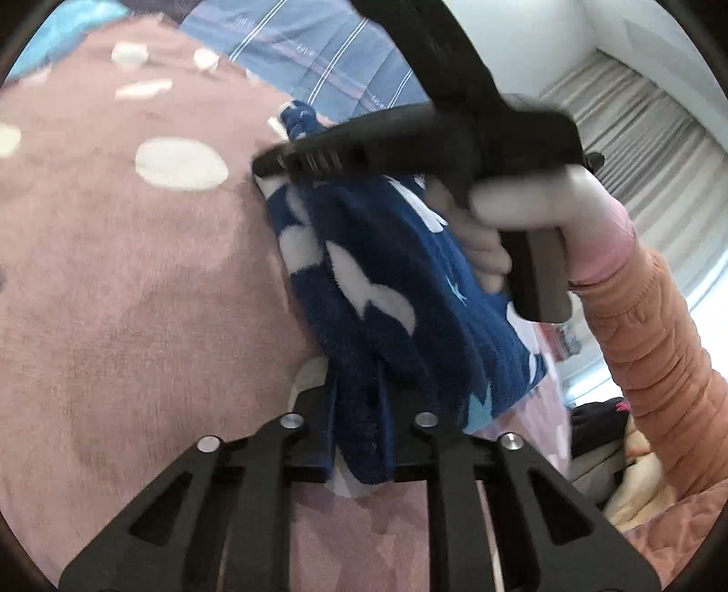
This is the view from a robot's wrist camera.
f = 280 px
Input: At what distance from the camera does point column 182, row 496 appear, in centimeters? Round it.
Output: It's roughly 5 cm from the lens.
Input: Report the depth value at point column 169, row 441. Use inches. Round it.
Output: The depth is 3 in.
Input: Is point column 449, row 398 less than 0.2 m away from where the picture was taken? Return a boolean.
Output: true
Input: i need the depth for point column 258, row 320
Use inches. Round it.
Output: Around 5 in.
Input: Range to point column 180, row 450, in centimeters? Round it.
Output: I'd say 7 cm.
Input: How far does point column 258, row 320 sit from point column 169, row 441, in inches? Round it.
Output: Best guess: 3 in.
